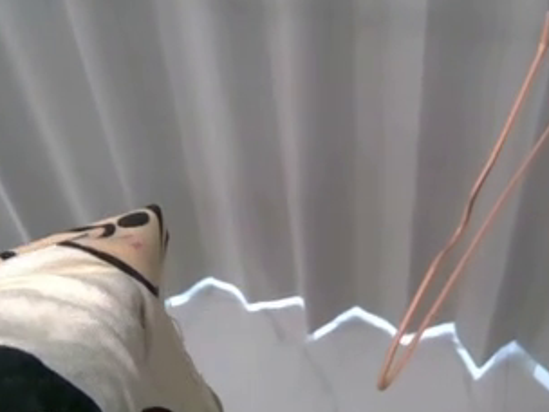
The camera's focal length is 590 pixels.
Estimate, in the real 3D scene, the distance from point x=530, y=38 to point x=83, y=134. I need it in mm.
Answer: 961 millimeters
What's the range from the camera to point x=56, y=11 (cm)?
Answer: 119.8 centimeters
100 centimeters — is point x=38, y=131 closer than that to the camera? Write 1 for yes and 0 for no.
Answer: 0
